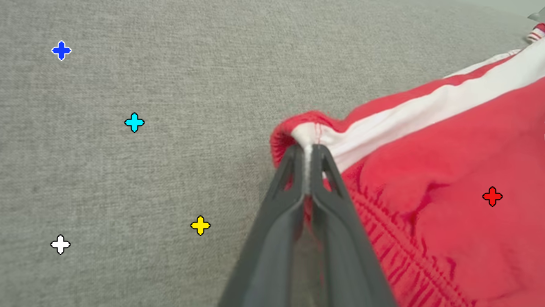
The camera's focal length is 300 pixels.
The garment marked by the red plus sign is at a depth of 17.0 cm.
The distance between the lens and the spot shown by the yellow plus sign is 12.6 cm.
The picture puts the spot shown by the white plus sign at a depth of 11.1 cm.
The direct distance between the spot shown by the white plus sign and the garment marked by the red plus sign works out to 21.9 cm.
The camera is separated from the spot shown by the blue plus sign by 14.7 cm.
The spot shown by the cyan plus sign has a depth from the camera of 14.0 cm.
